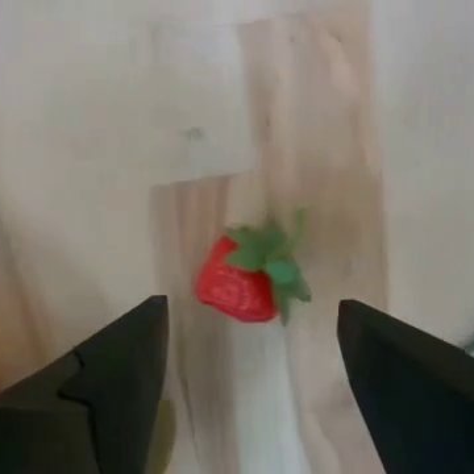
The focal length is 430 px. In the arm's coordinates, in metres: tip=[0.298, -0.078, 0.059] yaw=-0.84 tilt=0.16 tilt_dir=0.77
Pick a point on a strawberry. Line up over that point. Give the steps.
Strawberry: at (252, 281)
Where the gripper would land: (248, 283)
Offset right in the picture ≈ 0.001 m
Offset up in the picture ≈ 0.000 m
Picture right, in the arm's axes = (cos(yaw), sin(yaw)) = (cos(-0.84), sin(-0.84)) = (0.667, -0.745)
Picture up, in the arm's axes = (-sin(yaw), cos(yaw)) = (0.745, 0.667)
Move = offset right * picture right + offset up * picture up = 0.001 * (0.667, -0.745) + 0.000 * (0.745, 0.667) = (0.001, -0.001) m
Goal = tip + move = (0.298, -0.078) + (0.001, -0.001) = (0.299, -0.079) m
Length of the move = sqrt(0.001^2 + (-0.001)^2) = 0.001 m
Lined up before moving (within 0.02 m)? 0.001 < 0.02, so yes
